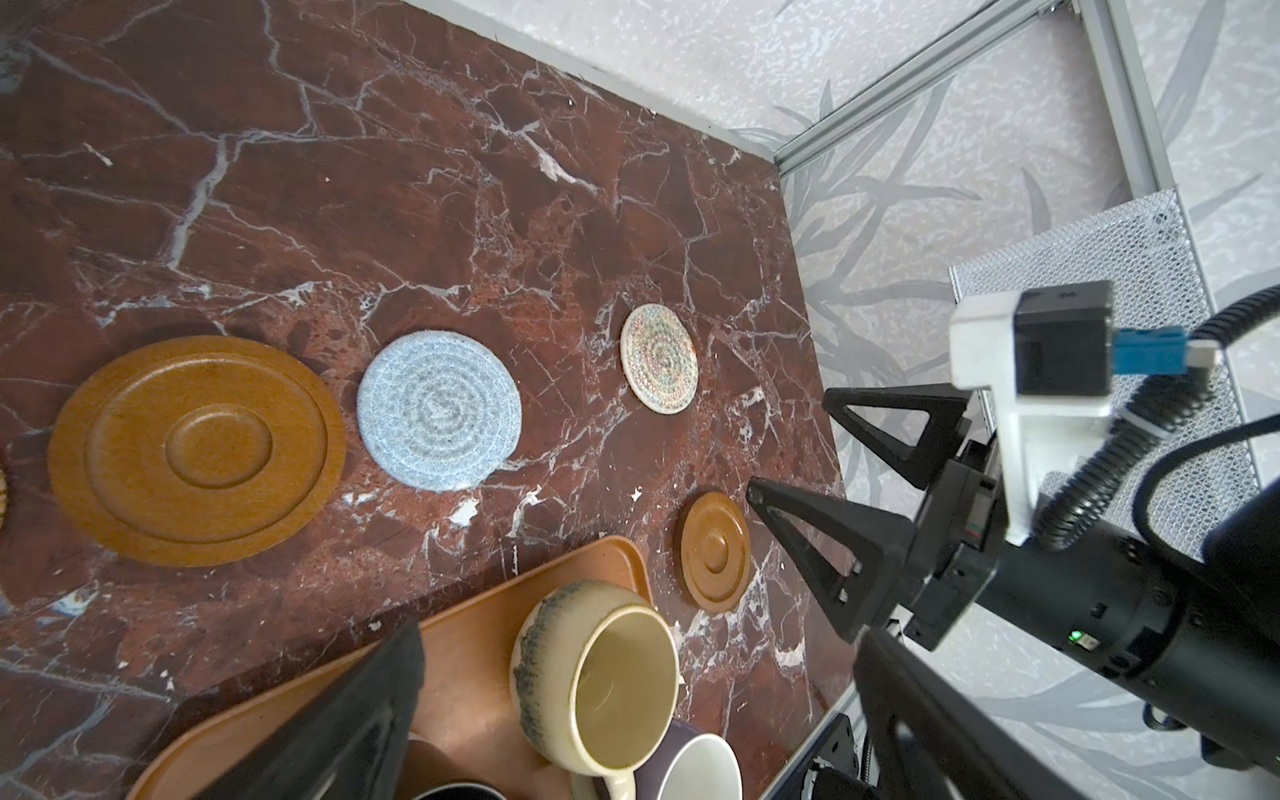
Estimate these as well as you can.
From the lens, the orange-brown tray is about 28.9cm away.
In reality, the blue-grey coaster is 10.5cm wide.
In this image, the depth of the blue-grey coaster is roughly 30.8cm.
